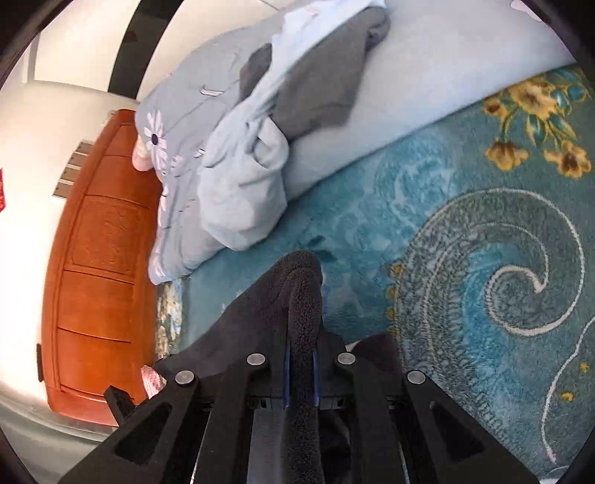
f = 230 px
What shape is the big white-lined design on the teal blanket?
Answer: It is a curling spiral.
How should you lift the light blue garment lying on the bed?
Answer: Pinch a fold and lift gently.
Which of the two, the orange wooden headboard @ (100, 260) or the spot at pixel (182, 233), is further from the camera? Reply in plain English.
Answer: The orange wooden headboard @ (100, 260) lies farther out.
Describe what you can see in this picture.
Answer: A black gripper holds dark grey fabric over a bed with a patterned teal blanket, a grey-blue floral cover with clothes on it, and a wooden headboard.
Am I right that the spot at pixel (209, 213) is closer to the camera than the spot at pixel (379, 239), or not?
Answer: Nope
